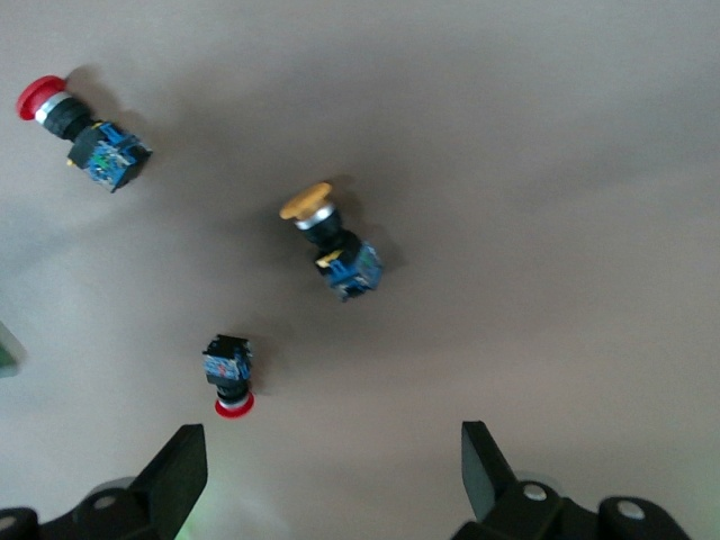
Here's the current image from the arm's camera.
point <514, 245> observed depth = 30cm
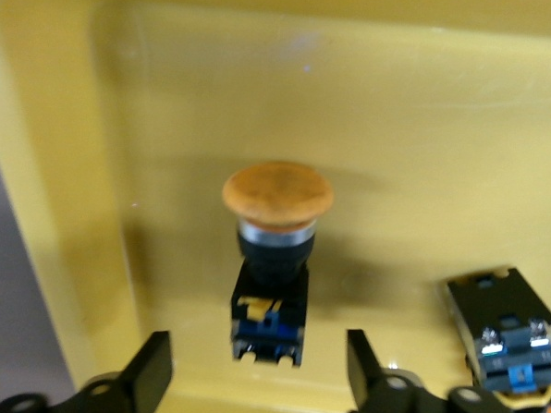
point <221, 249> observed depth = 17cm
